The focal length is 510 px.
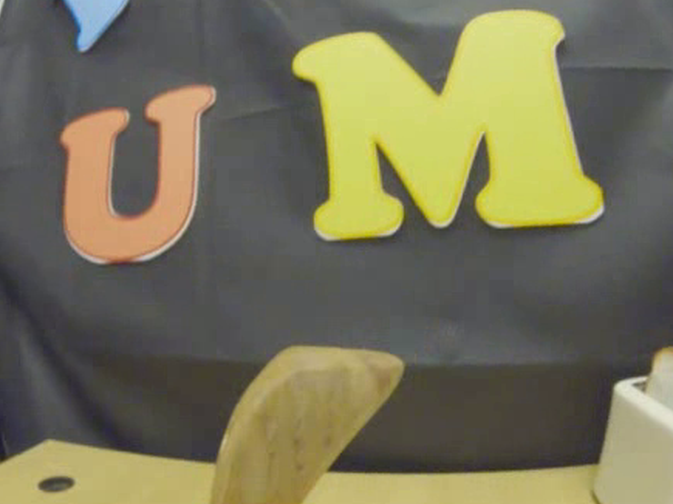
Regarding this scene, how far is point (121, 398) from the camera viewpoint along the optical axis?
2.477ft

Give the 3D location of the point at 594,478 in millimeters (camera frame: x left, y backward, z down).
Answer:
(-343, -523, 294)

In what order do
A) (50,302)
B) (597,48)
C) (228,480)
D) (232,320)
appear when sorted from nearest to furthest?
(228,480)
(597,48)
(232,320)
(50,302)

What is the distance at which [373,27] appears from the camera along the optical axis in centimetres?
63.4

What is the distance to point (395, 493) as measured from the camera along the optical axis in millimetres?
545

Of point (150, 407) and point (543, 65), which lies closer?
point (543, 65)

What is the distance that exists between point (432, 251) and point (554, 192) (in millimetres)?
167

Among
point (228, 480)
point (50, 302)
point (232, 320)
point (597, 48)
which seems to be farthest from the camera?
point (50, 302)

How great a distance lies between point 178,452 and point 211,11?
826 mm

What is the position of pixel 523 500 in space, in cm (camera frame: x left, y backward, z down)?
(-23.4, -49.8, 30.7)

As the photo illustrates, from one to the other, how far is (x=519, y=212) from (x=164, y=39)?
646 millimetres

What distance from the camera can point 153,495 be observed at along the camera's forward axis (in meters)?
0.55

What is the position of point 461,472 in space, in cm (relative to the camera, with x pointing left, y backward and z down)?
(-17.6, -59.4, 31.2)

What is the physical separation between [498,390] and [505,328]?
84 mm

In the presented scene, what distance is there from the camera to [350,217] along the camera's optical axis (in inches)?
24.86

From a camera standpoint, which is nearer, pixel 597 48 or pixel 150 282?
pixel 597 48

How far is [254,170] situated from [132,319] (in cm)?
32.4

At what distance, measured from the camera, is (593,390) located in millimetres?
533

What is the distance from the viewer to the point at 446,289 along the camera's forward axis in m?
0.59

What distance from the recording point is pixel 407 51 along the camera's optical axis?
2.017ft

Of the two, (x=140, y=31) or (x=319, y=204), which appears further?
(x=140, y=31)

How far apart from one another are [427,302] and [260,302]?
0.728ft

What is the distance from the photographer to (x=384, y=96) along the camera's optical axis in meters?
0.62
